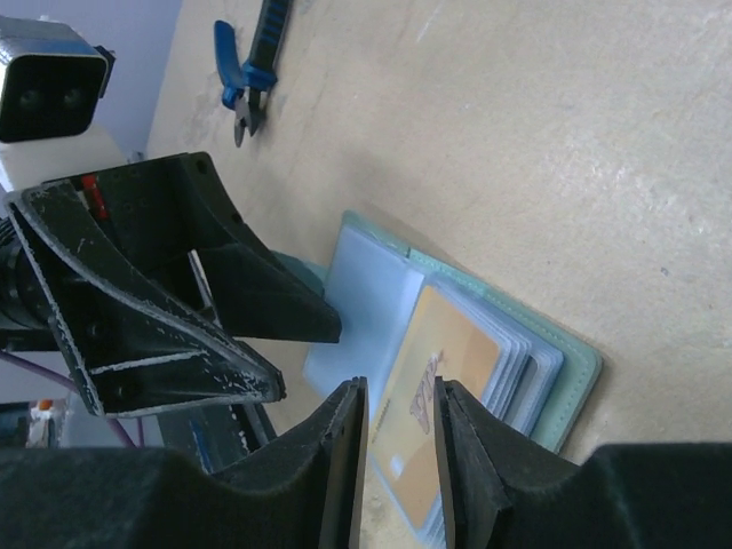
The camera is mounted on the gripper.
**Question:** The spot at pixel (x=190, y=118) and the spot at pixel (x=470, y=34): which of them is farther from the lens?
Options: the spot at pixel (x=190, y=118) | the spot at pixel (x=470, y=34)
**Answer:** the spot at pixel (x=190, y=118)

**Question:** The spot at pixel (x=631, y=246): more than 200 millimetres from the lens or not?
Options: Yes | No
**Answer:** No

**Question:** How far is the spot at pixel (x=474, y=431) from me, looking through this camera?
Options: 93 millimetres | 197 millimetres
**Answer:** 93 millimetres

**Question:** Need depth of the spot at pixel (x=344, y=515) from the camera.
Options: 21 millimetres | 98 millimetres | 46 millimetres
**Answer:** 98 millimetres

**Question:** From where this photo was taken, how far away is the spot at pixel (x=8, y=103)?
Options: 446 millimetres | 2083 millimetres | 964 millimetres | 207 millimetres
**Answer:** 207 millimetres

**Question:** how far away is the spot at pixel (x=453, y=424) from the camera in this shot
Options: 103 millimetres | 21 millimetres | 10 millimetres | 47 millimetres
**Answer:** 103 millimetres

